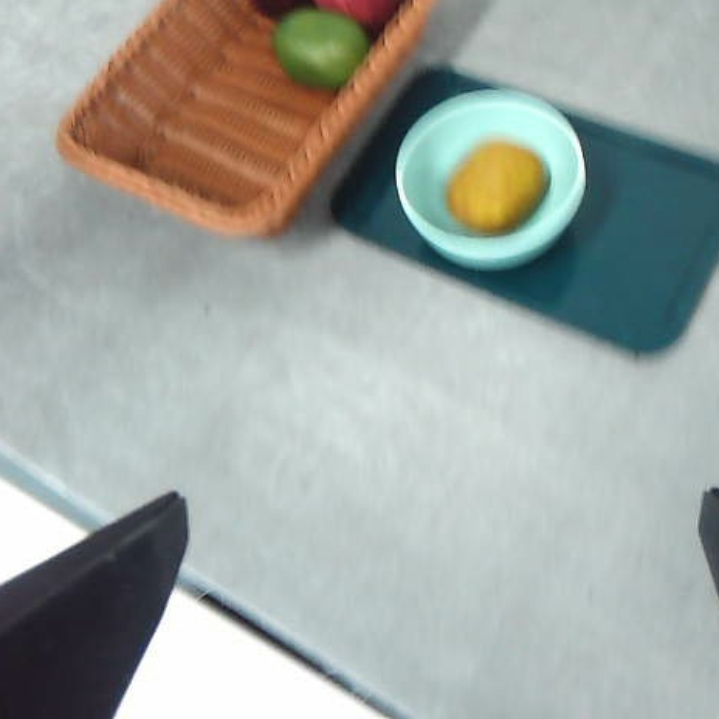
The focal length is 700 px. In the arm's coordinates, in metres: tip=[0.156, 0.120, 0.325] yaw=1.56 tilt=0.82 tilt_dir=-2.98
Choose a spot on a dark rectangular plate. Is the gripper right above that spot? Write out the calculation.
Dark rectangular plate: at (625, 276)
Going straight down, the gripper lands at: (533, 624)
Error right in the picture ~ 0.071 m
Error up in the picture ~ 0.216 m
Picture right, in the arm's axes = (cos(yaw), sin(yaw)) = (cos(1.56), sin(1.56)) = (0.011, 1.000)
Picture up, in the arm's axes = (-sin(yaw), cos(yaw)) = (-1.000, 0.011)
Move = error right * picture right + error up * picture up = 0.071 * (0.011, 1.000) + 0.216 * (-1.000, 0.011) = (-0.215, 0.073) m
New position = tip + move = (0.156, 0.120) + (-0.215, 0.073) = (-0.059, 0.193) m
Length of the move = sqrt((-0.215)**2 + 0.073**2) = 0.227 m
Lined up (within 0.02 m)? 0.227 >= 0.02, so no
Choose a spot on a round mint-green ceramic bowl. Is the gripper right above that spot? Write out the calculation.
Round mint-green ceramic bowl: at (439, 141)
Going straight down, the gripper lands at: (533, 624)
Error right in the picture ~ -0.047 m
Error up in the picture ~ 0.301 m
Picture right, in the arm's axes = (cos(yaw), sin(yaw)) = (cos(1.56), sin(1.56)) = (0.011, 1.000)
Picture up, in the arm's axes = (-sin(yaw), cos(yaw)) = (-1.000, 0.011)
Move = error right * picture right + error up * picture up = -0.047 * (0.011, 1.000) + 0.301 * (-1.000, 0.011) = (-0.302, -0.044) m
New position = tip + move = (0.156, 0.120) + (-0.302, -0.044) = (-0.146, 0.076) m
Length of the move = sqrt((-0.302)**2 + (-0.044)**2) = 0.305 m
Lined up (within 0.02 m)? 0.305 >= 0.02, so no
